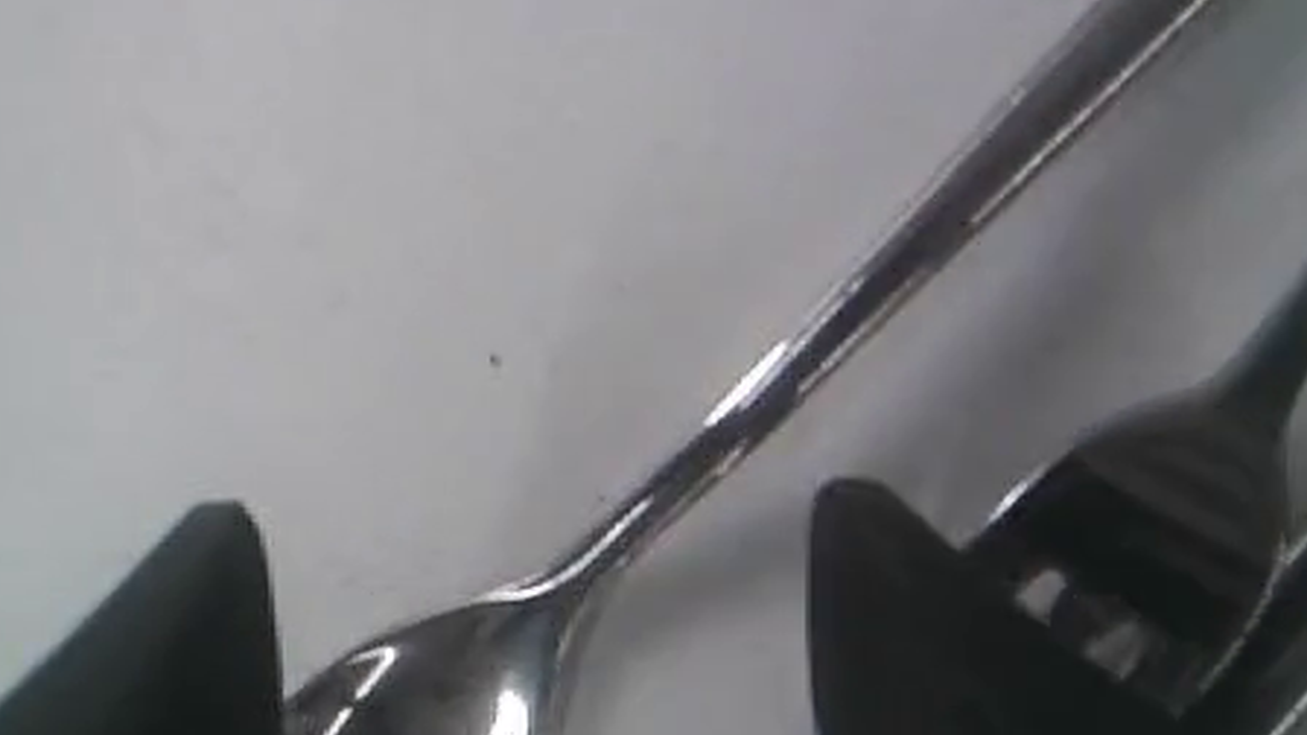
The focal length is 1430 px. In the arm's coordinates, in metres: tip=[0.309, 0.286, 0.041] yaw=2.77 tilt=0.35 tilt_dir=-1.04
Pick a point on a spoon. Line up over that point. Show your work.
Spoon: at (427, 733)
Where the gripper would land: (594, 551)
Gap right in the image ≈ -0.014 m
Gap up in the image ≈ -0.016 m
Image right, in the arm's axes = (cos(yaw), sin(yaw)) = (cos(2.77), sin(2.77)) = (-0.932, 0.363)
Image up, in the arm's axes = (-sin(yaw), cos(yaw)) = (-0.363, -0.932)
Move = gap right × image right + gap up × image up = -0.014 × (-0.932, 0.363) + (-0.016) × (-0.363, -0.932) = (0.019, 0.010) m
New position = tip + move = (0.309, 0.286) + (0.019, 0.010) = (0.328, 0.296) m
Length of the move = √(0.019² + 0.010²) = 0.021 m
Lined up before moving (within 0.02 m)? 0.021 ≥ 0.02, so no
